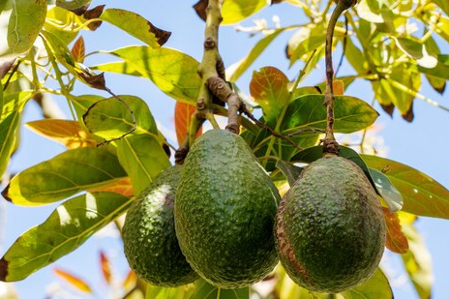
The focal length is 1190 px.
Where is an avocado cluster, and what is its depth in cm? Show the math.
Location: (254, 223)
Edges: (127, 217), (384, 226)
Size in the image = √((384 - 127)² + (226 - 217)²) = 257 px
Real size ≈ 16.6 cm
Distance from the camera = focal length × real size / size in the image = 1190 × 16.6 / 257 = 76.9 cm
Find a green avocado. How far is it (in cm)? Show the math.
Location: (225, 211)
Edges: (216, 130), (237, 286)
Size in the image = √((237 - 216)² + (286 - 130)²) = 157 px
Real size ≈ 10.2 cm
Distance from the camera = focal length × real size / size in the image = 1190 × 10.2 / 157 = 77.3 cm
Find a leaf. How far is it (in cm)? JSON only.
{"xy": [58, 235], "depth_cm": 89.0}
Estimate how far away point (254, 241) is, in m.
0.764
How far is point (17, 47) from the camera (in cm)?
75.9
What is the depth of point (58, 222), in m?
0.889
